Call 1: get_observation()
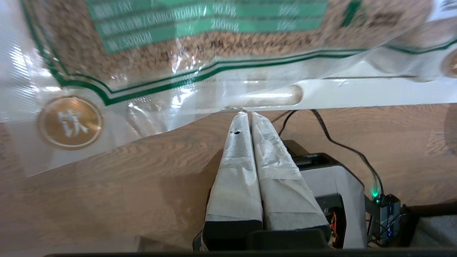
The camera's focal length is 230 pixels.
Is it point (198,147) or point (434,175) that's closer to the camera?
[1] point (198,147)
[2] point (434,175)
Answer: [1]
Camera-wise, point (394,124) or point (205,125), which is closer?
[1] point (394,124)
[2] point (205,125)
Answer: [2]
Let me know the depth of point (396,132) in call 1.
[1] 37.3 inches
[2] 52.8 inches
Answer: [1]
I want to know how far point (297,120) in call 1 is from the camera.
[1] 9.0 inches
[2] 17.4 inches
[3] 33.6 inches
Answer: [3]
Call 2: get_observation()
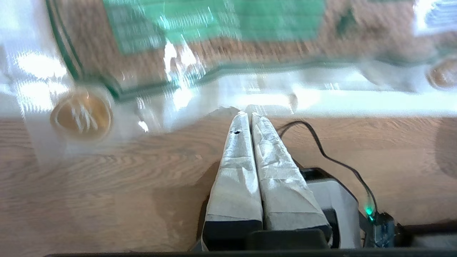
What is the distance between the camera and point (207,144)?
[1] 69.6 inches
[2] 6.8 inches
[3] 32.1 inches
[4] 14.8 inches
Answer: [3]
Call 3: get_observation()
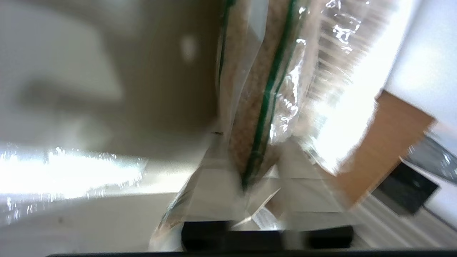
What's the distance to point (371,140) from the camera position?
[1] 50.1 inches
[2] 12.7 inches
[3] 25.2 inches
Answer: [3]
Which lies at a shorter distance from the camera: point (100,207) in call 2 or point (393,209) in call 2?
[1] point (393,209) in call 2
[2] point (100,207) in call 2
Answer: [2]
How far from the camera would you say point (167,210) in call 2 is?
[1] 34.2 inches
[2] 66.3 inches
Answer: [1]
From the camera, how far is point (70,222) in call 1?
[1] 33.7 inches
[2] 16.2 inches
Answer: [1]
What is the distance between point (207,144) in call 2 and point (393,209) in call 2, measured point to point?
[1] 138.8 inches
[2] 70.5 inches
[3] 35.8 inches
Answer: [3]
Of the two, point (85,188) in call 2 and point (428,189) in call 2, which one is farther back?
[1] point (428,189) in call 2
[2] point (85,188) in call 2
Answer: [1]
